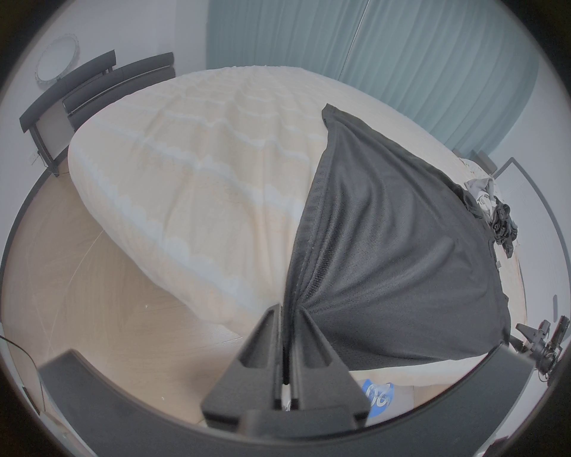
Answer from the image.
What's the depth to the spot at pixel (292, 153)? 16.8 cm.
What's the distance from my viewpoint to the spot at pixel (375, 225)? 13.8 cm.
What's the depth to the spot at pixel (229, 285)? 9.6 cm.
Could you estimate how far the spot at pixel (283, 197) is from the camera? 13.3 cm.
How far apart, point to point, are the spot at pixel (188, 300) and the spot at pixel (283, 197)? 11.9 cm.
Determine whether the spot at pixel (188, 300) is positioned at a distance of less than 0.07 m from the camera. No.
